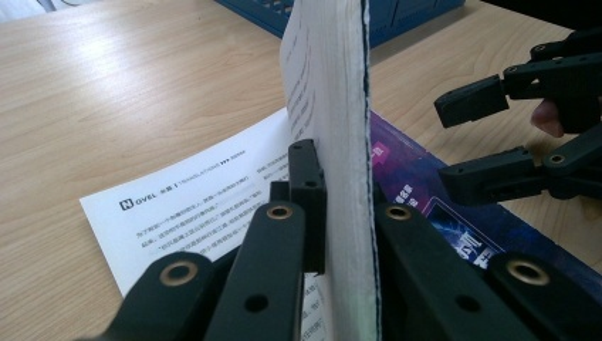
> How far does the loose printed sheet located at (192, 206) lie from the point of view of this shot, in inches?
about 7.0 inches
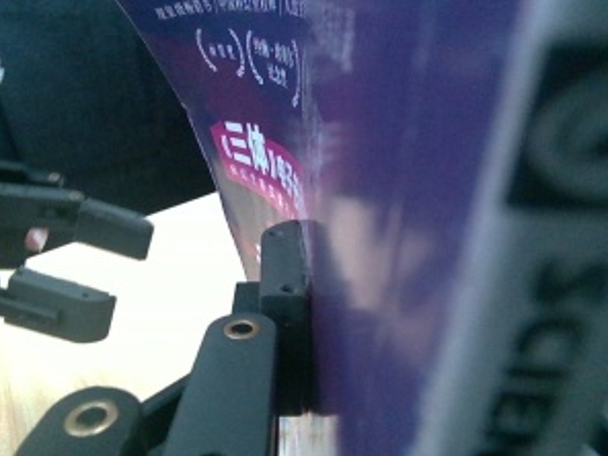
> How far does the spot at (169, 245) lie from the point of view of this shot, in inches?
about 19.1 inches
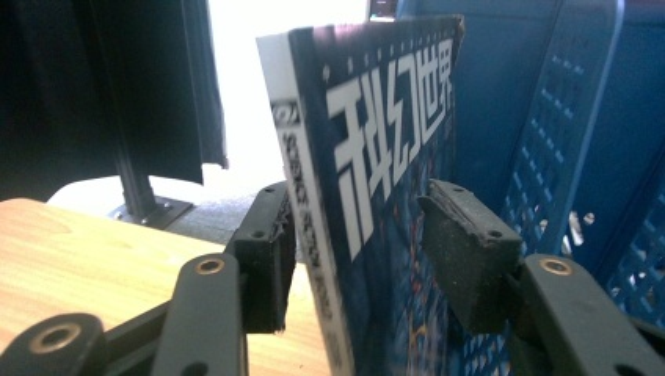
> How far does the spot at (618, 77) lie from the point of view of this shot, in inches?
about 8.0 inches
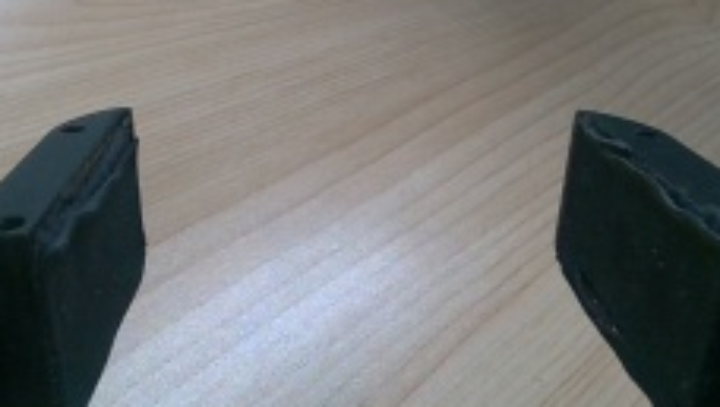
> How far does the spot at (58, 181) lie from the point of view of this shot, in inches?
about 3.1 inches
